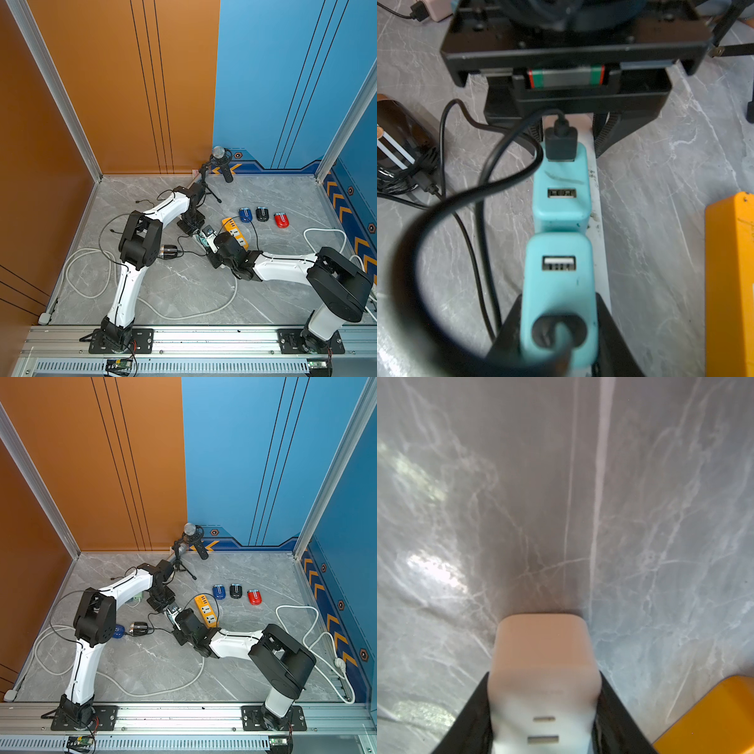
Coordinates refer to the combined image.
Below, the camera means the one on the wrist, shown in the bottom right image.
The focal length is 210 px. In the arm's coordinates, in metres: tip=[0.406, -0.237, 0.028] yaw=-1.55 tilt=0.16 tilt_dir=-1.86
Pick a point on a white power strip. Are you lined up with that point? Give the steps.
White power strip: at (544, 654)
Where the gripper would land: (544, 681)
Error right in the picture ≈ -0.002 m
Error up in the picture ≈ 0.029 m
Picture right, in the arm's axes = (cos(yaw), sin(yaw)) = (cos(-1.55), sin(-1.55)) = (0.021, -1.000)
Picture up, in the arm's axes = (-sin(yaw), cos(yaw)) = (1.000, 0.021)
Move = error right × picture right + error up × picture up = -0.002 × (0.021, -1.000) + 0.029 × (1.000, 0.021) = (0.029, 0.003) m
Goal = tip + move = (0.406, -0.237) + (0.029, 0.003) = (0.435, -0.234) m
Distance to move = √(0.029² + 0.003²) = 0.029 m
Lined up (within 0.02 m)? 0.029 ≥ 0.02, so no
